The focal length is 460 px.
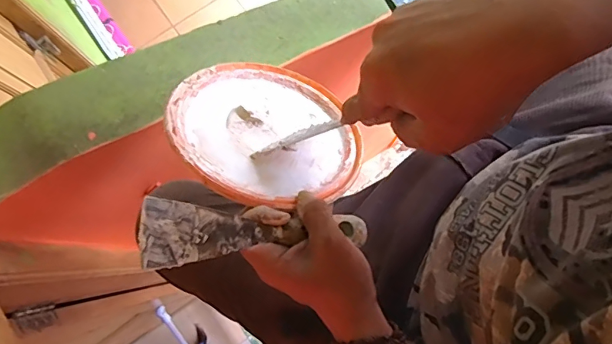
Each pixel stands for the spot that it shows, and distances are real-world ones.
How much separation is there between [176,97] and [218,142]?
58 mm

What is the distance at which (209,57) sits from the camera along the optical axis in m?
0.58

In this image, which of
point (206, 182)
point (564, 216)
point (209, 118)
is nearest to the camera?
point (564, 216)

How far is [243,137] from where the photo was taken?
1.324 feet

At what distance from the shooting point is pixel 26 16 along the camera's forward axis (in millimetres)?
1535

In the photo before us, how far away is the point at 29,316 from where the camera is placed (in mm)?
683

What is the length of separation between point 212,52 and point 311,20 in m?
0.16

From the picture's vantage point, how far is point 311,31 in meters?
0.65

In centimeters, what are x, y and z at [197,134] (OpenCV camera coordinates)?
(-9.3, -3.3, 39.3)

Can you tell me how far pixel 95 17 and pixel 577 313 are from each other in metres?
2.73

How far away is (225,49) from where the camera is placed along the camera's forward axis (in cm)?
59.7

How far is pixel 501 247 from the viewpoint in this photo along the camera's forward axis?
0.996 ft

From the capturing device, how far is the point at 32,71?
1.44 meters

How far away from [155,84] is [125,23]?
2387 millimetres

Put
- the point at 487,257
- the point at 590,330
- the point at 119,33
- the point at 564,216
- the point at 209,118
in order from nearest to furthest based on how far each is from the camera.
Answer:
the point at 590,330 → the point at 564,216 → the point at 487,257 → the point at 209,118 → the point at 119,33

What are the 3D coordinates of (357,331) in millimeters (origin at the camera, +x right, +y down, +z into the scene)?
(37, 114, 327)

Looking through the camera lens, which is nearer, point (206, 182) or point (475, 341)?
point (475, 341)

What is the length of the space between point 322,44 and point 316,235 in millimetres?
390

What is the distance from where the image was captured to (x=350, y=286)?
12.86 inches

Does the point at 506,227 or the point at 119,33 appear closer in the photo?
the point at 506,227

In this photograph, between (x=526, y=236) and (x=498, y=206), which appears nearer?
(x=526, y=236)

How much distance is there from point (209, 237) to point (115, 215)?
0.45 meters

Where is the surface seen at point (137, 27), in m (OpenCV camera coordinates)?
(-0.973, -0.831, 2.642)
